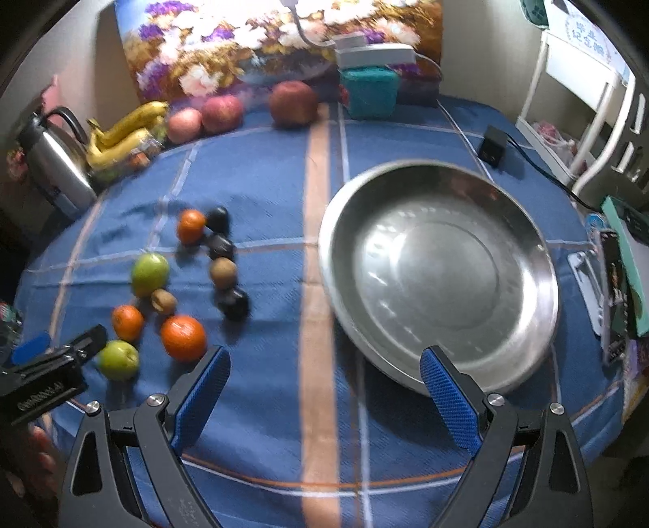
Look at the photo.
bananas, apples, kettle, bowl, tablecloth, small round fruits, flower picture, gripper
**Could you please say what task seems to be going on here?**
The gripper seems to be getting ready to pick up the small fruits, perhaps to put them in the bowl.

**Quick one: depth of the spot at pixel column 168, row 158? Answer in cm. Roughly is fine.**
~34 centimetres

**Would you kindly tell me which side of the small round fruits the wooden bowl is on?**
The right, but it's metal, not wooden.

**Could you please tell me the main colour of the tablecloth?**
Blue

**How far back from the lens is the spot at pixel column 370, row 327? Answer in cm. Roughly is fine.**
~19 centimetres

